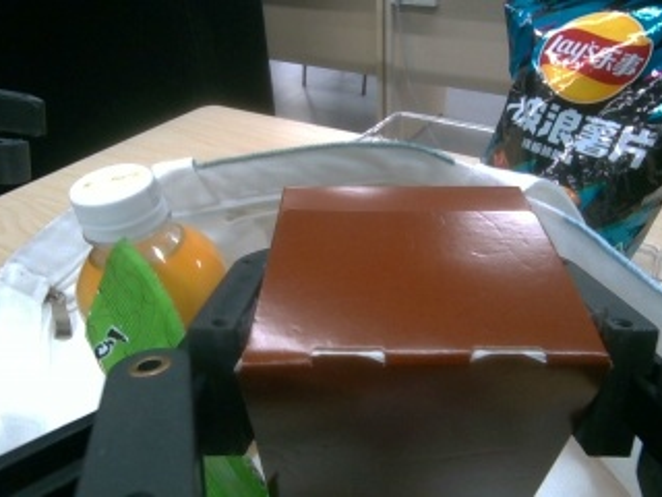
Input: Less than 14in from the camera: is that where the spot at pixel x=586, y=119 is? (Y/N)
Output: Y
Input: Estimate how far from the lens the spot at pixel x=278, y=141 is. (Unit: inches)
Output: about 23.2in
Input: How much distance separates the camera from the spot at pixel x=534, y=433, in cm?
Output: about 7.4cm
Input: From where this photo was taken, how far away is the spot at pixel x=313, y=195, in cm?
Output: about 10.1cm
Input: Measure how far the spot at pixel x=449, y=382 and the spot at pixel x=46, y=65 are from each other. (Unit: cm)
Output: about 143.8cm
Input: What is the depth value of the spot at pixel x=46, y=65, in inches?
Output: about 47.0in
